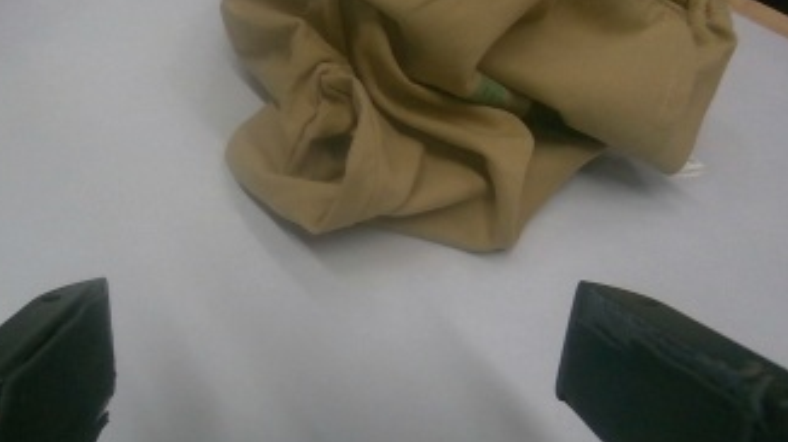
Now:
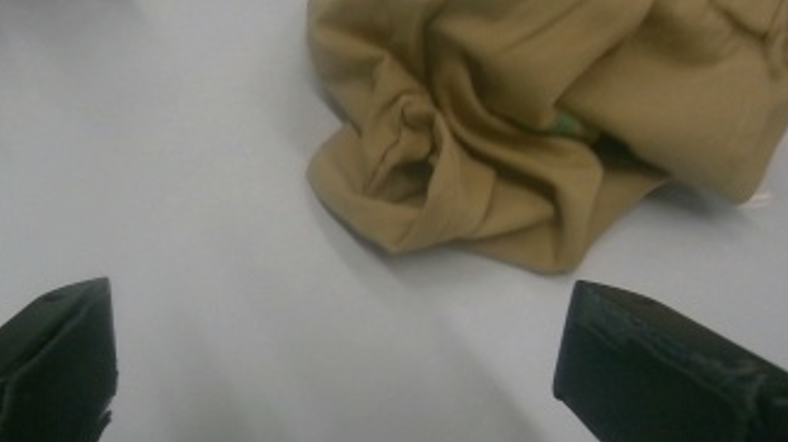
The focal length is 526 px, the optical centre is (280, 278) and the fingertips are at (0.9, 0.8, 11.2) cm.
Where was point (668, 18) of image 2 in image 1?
out of view
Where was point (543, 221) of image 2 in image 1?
[475, 196]
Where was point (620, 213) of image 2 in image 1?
[554, 188]
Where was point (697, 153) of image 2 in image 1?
[628, 119]
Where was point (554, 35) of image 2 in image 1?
out of view
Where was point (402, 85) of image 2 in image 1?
[320, 54]
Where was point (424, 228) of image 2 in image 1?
[344, 204]
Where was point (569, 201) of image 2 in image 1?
[500, 173]
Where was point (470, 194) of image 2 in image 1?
[394, 167]
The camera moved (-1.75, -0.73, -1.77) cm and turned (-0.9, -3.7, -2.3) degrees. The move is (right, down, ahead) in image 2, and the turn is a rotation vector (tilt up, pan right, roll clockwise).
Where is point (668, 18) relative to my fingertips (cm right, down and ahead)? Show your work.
Match in image 1: out of view, so can't triangulate
Depth ~ 19.3 cm
Right of the camera ~ 14.4 cm
Down from the camera ~ -9.7 cm
From the fingertips = (right, down, depth) - fingertips = (14.4, -9.7, 19.3) - (0.9, 0.8, 11.2) = (13.5, -10.5, 8.1) cm
If I closed now, would that point be between the fingertips? no
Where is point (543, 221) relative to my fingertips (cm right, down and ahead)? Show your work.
Match in image 1: (475, 196)
Lens distortion: small
Without the rotation = (475, 196) rotated by (0.9, 3.7, 2.3) degrees = (519, 194)
Disparity in y = 194 - 221 = -27 px
Pixels from centre = 194 - 278 = -84 px
Depth = (focal length * move down - pixels from centre * move ahead) / disparity = (526 * (-0.73) - (-84) * (-1.77)) / (-27) = (-383.98 - 148.68) / (-27) = -532.66 / (-27) = 19.7 cm
Right of the camera = (x - centre x) * depth / focal length = (543 - 280) * 19.7 / 526 = 9.8 cm
Down from the camera = (y - centre y) * depth / focal length = (221 - 278) * 19.7 / 526 = -2.1 cm
From the fingertips = (right, down, depth) - fingertips = (9.8, -2.1, 19.7) - (0.9, 0.8, 11.2) = (8.9, -2.9, 8.5) cm
If I closed now, would that point be between the fingertips? no
